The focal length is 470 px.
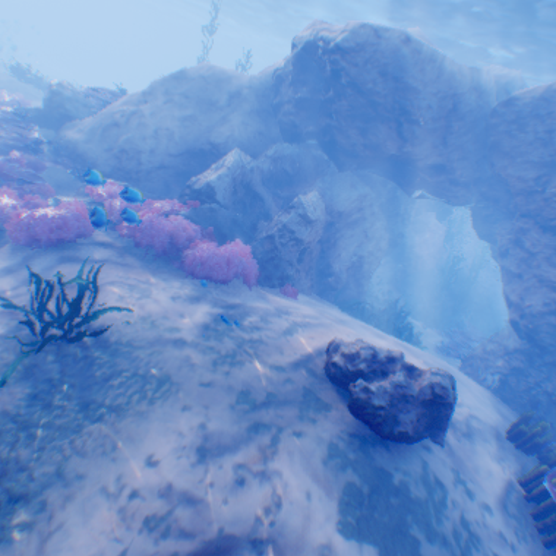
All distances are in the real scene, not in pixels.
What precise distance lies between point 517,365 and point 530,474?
4.62m

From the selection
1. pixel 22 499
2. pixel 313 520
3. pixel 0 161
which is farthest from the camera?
pixel 0 161

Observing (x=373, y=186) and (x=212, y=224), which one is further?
(x=373, y=186)

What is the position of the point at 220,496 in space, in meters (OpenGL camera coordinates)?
(-0.63, -2.34, -5.45)

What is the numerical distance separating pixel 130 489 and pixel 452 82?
11.5 meters

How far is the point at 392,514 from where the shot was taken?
19.8ft

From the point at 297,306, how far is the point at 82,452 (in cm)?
544

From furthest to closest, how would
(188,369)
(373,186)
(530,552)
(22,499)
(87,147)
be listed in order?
(373,186)
(87,147)
(530,552)
(188,369)
(22,499)

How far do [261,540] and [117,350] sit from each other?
315 cm

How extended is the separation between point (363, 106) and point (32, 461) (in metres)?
10.7

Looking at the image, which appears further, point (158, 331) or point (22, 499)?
point (158, 331)

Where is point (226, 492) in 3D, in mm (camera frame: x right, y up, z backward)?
(-573, -2314, -5496)

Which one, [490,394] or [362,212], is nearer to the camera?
[490,394]

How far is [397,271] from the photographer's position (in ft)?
67.7

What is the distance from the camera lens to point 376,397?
21.3 ft

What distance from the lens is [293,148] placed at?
44.3ft

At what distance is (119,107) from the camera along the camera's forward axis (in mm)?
13885

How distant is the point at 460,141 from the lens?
12707mm

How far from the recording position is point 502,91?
15125mm

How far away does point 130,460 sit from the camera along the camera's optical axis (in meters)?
5.54

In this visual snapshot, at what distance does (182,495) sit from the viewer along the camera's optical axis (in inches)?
212

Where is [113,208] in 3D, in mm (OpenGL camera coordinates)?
(-3692, 1606, -10369)

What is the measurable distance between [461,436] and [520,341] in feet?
17.8
